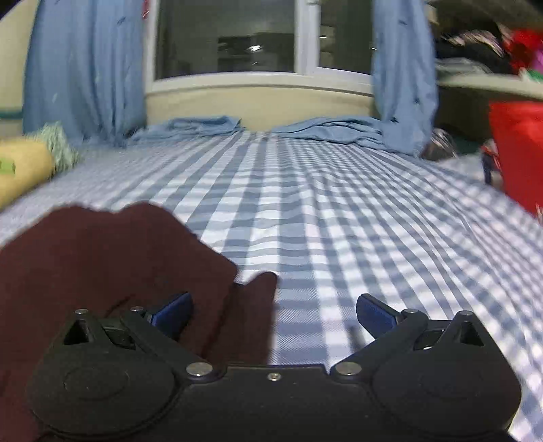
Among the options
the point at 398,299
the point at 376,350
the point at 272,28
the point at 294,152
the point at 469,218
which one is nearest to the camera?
the point at 376,350

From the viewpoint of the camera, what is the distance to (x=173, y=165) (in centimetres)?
58.4

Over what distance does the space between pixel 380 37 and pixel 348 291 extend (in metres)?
1.15

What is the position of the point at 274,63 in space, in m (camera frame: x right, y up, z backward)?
(0.000, 0.882, -1.097)

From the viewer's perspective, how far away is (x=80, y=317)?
2.76 inches

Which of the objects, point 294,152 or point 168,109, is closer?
point 294,152

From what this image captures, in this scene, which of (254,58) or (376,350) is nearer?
(376,350)

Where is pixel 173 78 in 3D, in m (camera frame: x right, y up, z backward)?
(-0.510, 0.781, -1.020)

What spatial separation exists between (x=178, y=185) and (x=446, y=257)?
0.44 meters

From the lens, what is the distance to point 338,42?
1.01 metres

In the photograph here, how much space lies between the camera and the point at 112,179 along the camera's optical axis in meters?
0.50

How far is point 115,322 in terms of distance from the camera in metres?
0.08

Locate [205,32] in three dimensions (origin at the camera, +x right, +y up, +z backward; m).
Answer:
(-0.369, 1.071, -0.992)

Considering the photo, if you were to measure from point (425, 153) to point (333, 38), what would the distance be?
0.77m

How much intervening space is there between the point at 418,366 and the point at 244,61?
140.2 centimetres

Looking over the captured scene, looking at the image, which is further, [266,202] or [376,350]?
[266,202]

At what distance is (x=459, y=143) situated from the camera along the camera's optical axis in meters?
0.79

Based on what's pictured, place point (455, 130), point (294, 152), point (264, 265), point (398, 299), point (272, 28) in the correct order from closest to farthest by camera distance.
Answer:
point (398, 299) < point (264, 265) < point (294, 152) < point (455, 130) < point (272, 28)

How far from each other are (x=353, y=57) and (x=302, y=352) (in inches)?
55.04

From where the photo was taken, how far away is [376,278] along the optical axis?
8.56 inches

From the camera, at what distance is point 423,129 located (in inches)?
31.65

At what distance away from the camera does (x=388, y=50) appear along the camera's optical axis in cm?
78.1

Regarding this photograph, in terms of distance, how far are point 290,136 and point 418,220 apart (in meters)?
0.75
